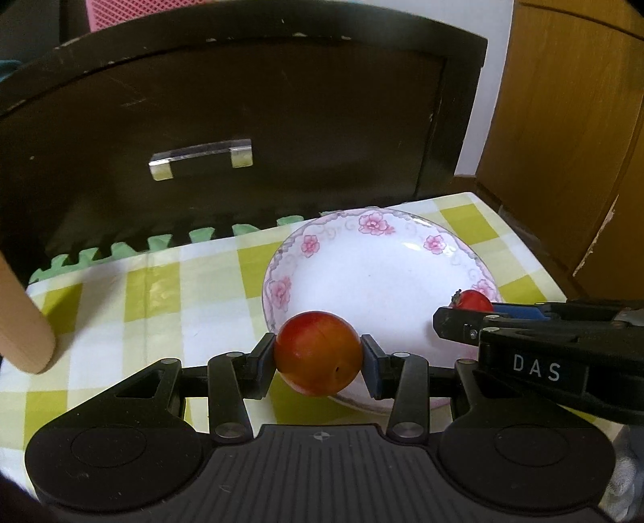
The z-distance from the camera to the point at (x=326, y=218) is 26.2 centimetres.
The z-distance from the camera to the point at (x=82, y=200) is 22.6 centimetres.
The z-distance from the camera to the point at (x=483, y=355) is 10.2 centimetres.
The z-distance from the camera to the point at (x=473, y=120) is 70.8 centimetres.
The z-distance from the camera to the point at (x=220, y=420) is 6.5 centimetres.
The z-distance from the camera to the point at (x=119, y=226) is 26.1 centimetres.
